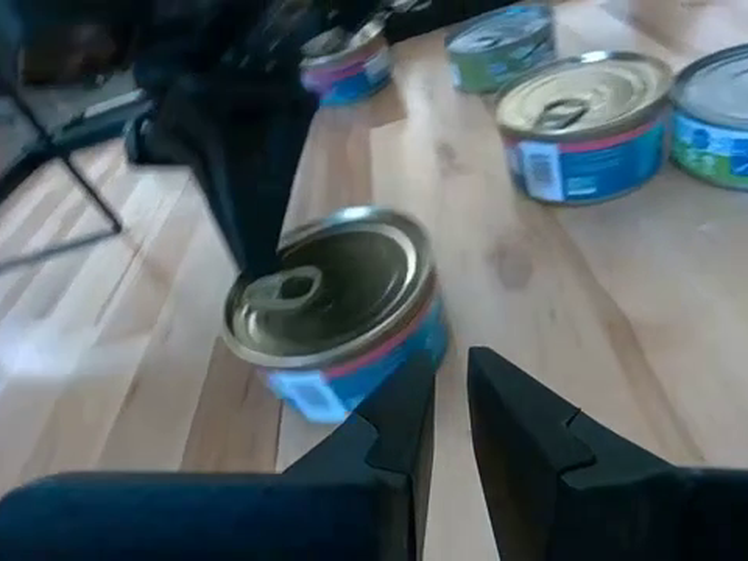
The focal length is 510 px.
If the image were cropped to keep only x < width / 2, would the gold-lidded tin at [582, 109] be cut out?
Options: no | yes
yes
From which side should air be blown at the gold-lidded tin at [582, 109] to move it toward the photo's middle, left or right?
Options: right | left
right
